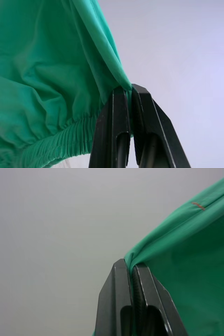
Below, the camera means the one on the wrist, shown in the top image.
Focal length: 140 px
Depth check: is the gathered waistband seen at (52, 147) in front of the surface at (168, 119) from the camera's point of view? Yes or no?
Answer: No.
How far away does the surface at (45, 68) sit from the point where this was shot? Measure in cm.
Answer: 11.5 centimeters.
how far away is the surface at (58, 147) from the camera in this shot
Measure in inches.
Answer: 3.9 inches.
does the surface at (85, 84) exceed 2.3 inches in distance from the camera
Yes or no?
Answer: Yes.
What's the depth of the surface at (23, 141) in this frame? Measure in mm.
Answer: 121 millimeters.
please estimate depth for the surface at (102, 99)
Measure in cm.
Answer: 9.1 centimeters.
